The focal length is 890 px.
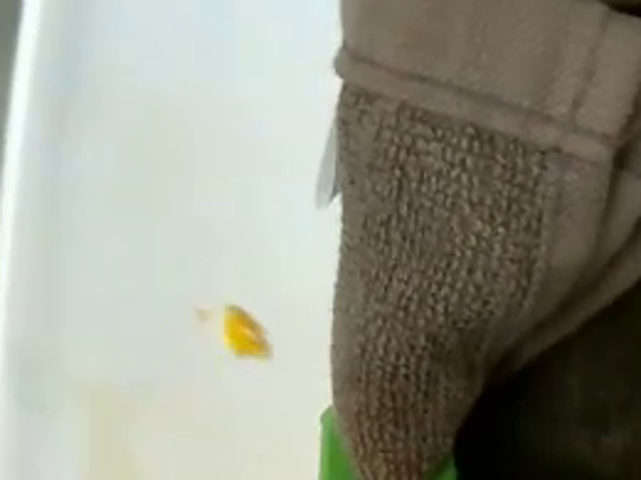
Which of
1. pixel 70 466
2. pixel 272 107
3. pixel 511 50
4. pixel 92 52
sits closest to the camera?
pixel 511 50

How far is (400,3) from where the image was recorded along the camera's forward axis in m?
0.12

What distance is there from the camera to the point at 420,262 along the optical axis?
12.2cm

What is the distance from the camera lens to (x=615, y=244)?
121 mm

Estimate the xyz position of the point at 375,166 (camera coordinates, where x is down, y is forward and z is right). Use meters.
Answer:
(-0.010, 0.125, 0.008)

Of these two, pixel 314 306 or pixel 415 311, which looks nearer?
pixel 415 311

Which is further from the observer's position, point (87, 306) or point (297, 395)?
point (87, 306)

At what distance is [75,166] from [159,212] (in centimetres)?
3.0

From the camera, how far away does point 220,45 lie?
0.627 ft

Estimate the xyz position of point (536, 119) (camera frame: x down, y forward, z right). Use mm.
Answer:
(-16, 117, 28)

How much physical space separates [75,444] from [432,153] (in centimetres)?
16.6

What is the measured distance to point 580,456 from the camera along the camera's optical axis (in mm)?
135

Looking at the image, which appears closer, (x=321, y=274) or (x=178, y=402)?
(x=321, y=274)

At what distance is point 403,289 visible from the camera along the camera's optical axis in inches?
4.84

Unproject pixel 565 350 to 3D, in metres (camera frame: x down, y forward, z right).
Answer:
(0.017, 0.132, 0.037)

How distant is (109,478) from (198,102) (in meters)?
0.11

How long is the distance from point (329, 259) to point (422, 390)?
7.0 centimetres

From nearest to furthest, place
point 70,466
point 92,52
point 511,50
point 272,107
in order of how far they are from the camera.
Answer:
1. point 511,50
2. point 272,107
3. point 92,52
4. point 70,466

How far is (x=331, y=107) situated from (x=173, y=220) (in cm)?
5.1

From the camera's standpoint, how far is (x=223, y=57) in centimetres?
19.1

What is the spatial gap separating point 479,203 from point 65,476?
7.08 inches

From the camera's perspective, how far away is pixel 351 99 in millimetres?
127

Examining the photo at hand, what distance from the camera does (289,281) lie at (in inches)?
7.66
